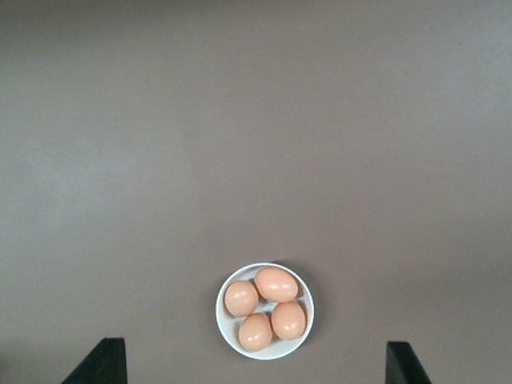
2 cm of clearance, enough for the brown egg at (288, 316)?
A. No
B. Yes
A
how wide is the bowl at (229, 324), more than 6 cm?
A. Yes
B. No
A
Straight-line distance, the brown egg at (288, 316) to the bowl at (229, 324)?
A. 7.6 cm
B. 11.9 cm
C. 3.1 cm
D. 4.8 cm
A
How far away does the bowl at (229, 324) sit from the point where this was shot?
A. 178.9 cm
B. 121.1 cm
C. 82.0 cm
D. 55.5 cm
D
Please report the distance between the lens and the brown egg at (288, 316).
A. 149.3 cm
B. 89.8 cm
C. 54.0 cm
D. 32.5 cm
C
